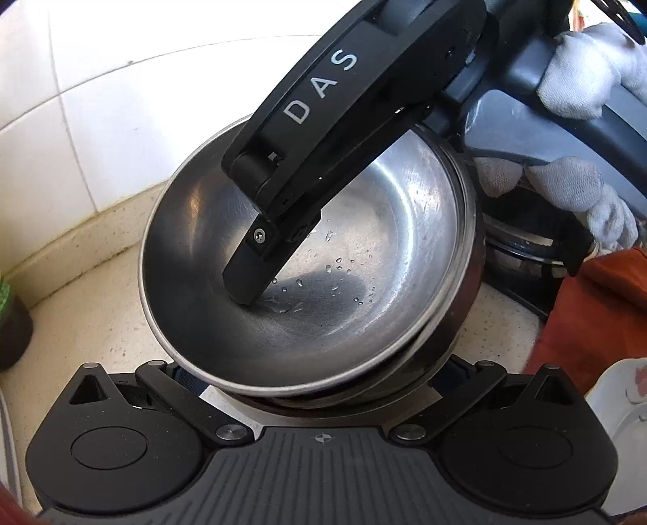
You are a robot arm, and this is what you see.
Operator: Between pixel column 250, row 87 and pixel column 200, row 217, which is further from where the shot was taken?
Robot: Pixel column 250, row 87.
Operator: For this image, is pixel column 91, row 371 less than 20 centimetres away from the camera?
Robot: Yes.
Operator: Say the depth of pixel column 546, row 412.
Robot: About 5.6 centimetres.
